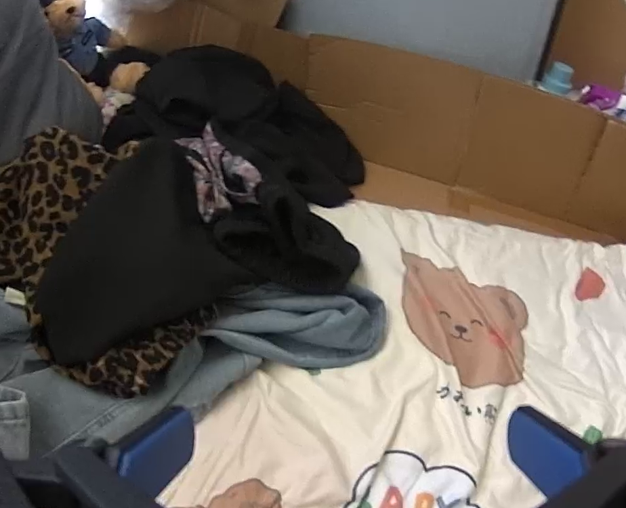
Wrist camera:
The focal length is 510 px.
Find out if the light blue denim garment at (x=301, y=330) is farther than 20 centimeters from the camera
Write 1 for yes and 0 for no.
1

Tell me: pixel (x=490, y=183) or pixel (x=85, y=43), which is nearer the camera?
Pixel (x=85, y=43)

Give me the depth of pixel (x=597, y=196). Answer in centimetres.
74.9 centimeters

Given pixel (x=446, y=208) and pixel (x=5, y=250), return the one closer to the camera.
Pixel (x=5, y=250)

How much distance separates the camera from pixel (x=91, y=479)? Answer in centimetres.
7.7 centimeters

Camera distance of pixel (x=463, y=365)? Answer in centimetres.
56.1 centimeters

Could you tell me how far apart the light blue denim garment at (x=301, y=330) and pixel (x=463, y=365) really are? Answer in centimetres.
19.6 centimeters

